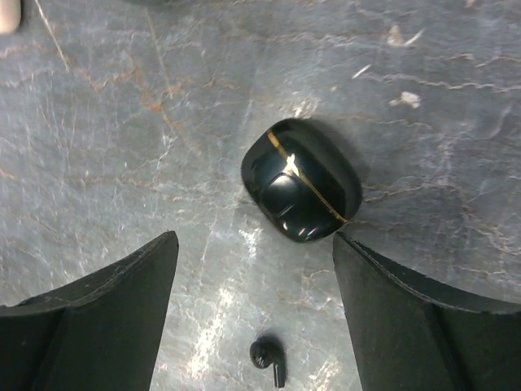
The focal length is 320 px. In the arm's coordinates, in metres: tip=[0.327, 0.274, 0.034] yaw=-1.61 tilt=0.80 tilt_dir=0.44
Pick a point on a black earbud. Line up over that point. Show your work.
Black earbud: pixel (266, 350)
Where the gripper would land: (273, 228)
Gap right in the image ~ -0.002 m
Gap up in the image ~ -0.070 m
Image right, in the arm's axes = (cos(yaw), sin(yaw)) = (cos(-1.61), sin(-1.61)) = (-0.039, -0.999)
Image up, in the arm's axes = (-sin(yaw), cos(yaw)) = (0.999, -0.039)
Move = gap right * image right + gap up * image up = -0.002 * (-0.039, -0.999) + (-0.070) * (0.999, -0.039) = (-0.070, 0.005) m
Goal = tip + move = (0.327, 0.274) + (-0.070, 0.005) = (0.257, 0.279) m
Length of the move = sqrt((-0.070)**2 + 0.005**2) = 0.070 m
Lined up already (within 0.02 m)? 0.070 >= 0.02, so no
